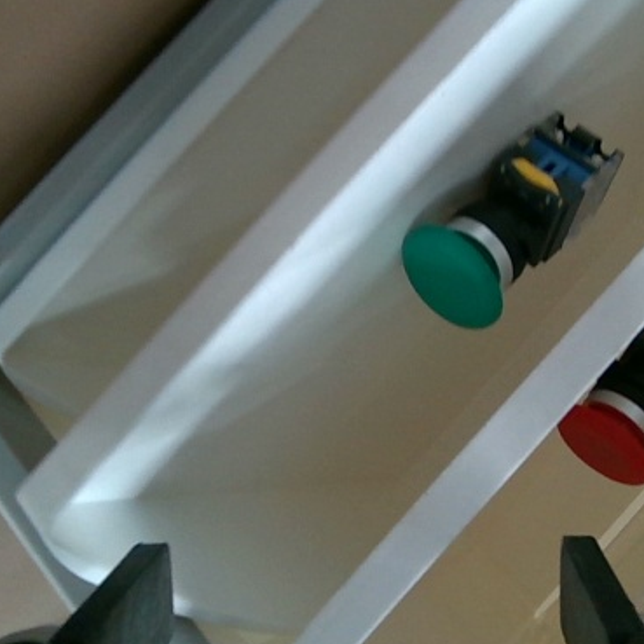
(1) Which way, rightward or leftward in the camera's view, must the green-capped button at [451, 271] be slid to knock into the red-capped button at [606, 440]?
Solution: rightward
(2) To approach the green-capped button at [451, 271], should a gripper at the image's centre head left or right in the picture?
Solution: right
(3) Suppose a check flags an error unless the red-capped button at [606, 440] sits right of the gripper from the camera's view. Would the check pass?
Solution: yes
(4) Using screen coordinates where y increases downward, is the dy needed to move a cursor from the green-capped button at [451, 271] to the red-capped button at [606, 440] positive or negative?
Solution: positive
